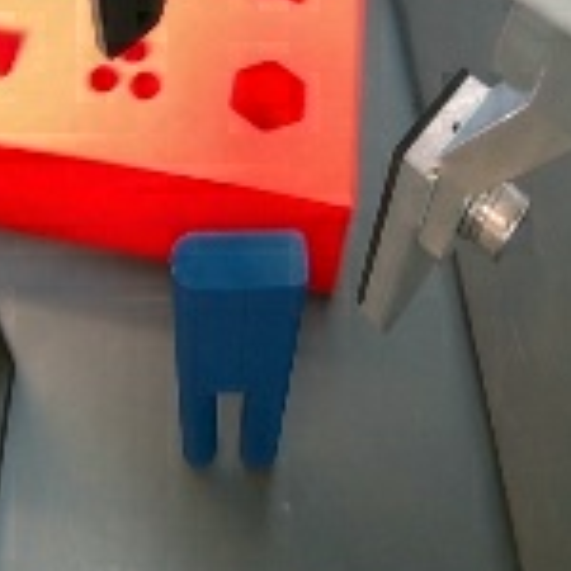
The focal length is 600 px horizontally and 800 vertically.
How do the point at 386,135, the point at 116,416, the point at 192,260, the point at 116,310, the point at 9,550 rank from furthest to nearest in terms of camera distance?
the point at 386,135 > the point at 116,310 > the point at 116,416 > the point at 9,550 > the point at 192,260

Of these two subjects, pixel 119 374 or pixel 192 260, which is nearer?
pixel 192 260

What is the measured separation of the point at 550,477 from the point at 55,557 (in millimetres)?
192

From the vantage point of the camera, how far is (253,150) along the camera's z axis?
25.7 centimetres

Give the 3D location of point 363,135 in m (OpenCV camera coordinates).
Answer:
(0.043, -0.063, 0.337)

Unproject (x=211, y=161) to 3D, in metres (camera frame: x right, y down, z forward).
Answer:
(-0.032, -0.040, 0.252)

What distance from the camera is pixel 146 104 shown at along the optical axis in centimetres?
26.2

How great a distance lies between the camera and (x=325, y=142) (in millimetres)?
263

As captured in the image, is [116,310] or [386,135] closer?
[116,310]

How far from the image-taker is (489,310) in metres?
0.278

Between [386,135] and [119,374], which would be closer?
[119,374]

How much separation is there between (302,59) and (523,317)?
0.132 m

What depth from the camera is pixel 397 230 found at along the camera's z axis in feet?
0.395

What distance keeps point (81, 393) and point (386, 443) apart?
13.3 centimetres

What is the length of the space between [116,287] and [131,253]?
0.052 ft

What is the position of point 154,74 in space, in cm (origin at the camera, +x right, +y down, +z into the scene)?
(-6.2, -7.5, 27.1)

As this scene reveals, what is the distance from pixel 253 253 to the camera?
172 mm

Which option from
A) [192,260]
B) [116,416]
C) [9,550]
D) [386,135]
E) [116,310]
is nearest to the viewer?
[192,260]

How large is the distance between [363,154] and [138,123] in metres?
0.130

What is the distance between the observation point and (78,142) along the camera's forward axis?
0.249m

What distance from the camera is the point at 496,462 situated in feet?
0.864

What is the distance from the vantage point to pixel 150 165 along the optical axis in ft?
0.811

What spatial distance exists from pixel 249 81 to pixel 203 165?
2.00 inches
